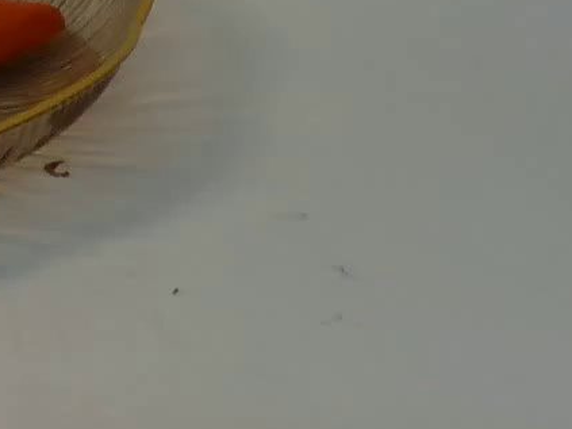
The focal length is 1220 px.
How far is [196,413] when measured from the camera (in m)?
0.326

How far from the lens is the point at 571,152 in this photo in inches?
17.14

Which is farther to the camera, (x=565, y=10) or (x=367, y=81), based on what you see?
(x=565, y=10)

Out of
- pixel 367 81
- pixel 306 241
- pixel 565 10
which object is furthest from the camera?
pixel 565 10

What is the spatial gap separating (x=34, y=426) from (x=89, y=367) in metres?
0.023

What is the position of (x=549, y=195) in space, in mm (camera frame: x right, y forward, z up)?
(89, 411, 7)

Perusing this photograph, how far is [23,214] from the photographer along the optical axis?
15.49 inches

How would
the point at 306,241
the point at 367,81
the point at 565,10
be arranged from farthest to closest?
the point at 565,10 → the point at 367,81 → the point at 306,241

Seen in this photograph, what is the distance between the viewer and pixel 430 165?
0.425 m

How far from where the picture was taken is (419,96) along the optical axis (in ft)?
1.523

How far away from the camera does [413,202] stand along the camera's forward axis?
40.5 centimetres

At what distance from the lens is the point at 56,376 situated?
1.103ft

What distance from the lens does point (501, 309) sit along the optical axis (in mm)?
362

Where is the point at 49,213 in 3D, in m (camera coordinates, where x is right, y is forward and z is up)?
(-0.070, 0.395, 0.000)

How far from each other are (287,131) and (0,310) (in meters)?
0.124

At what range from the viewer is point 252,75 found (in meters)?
0.470

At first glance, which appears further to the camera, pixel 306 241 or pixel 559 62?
pixel 559 62

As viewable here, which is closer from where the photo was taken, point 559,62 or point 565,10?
point 559,62

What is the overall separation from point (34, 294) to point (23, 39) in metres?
0.124

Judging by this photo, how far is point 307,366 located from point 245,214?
2.82 inches

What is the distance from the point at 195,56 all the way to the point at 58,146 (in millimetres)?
77

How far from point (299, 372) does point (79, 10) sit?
0.203 metres

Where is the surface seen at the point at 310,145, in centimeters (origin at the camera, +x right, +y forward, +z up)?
(0.8, 43.1, 2.4)
